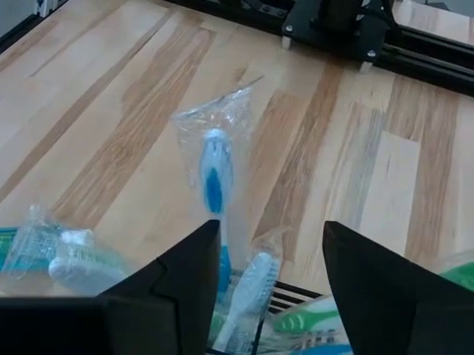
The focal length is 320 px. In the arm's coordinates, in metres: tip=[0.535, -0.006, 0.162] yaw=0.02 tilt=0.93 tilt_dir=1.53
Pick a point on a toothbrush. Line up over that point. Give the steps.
Toothbrush: pixel (254, 289)
Spot straight below the gripper: (255, 275)
Gap right in the image ≈ -0.001 m
Gap up in the image ≈ -0.006 m
Image right, in the arm's axes = (cos(yaw), sin(yaw)) = (cos(0.02), sin(0.02)) = (1.000, 0.020)
Image up, in the arm's axes = (-sin(yaw), cos(yaw)) = (-0.020, 1.000)
Move = gap right × image right + gap up × image up = -0.001 × (1.000, 0.020) + (-0.006) × (-0.020, 1.000) = (-0.001, -0.006) m
Goal = tip + move = (0.535, -0.006) + (-0.001, -0.006) = (0.534, -0.012) m
Length of the move = √((-0.001)² + (-0.006)²) = 0.006 m
Already lined up (within 0.02 m)? 0.006 < 0.02, so yes
